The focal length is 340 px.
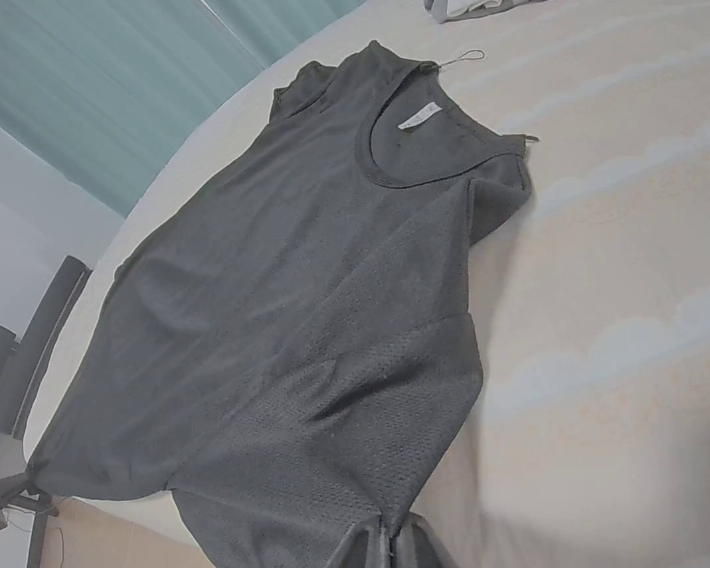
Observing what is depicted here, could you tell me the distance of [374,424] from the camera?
114 mm

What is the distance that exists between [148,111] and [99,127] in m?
0.387

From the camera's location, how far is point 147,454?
0.675ft

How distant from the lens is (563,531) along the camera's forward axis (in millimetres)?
72

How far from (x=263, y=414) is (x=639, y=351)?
15.1 cm

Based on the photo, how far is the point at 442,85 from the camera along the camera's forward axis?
0.859 feet

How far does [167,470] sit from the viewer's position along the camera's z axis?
0.186 meters

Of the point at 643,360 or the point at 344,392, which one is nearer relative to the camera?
the point at 643,360

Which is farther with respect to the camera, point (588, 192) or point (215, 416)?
point (215, 416)

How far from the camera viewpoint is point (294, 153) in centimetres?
32.5

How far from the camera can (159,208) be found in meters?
0.734

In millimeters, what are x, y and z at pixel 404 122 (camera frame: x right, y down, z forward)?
(35, -121, 249)

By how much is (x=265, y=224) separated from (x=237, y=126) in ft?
1.776

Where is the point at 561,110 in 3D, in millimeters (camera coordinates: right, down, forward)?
(113, -101, 167)

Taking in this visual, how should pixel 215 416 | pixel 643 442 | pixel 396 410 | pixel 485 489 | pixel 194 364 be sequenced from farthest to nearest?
pixel 194 364
pixel 215 416
pixel 396 410
pixel 485 489
pixel 643 442

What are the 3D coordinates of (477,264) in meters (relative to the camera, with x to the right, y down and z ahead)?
(0.050, -0.009, 0.138)

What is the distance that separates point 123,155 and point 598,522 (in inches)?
103.77

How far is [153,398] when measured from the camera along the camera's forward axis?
237mm

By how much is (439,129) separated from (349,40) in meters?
0.546

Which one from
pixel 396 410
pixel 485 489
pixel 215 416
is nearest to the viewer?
pixel 485 489

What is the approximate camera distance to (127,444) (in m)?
0.228

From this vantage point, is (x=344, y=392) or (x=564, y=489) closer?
(x=564, y=489)

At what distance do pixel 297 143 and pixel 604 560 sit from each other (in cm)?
37.2
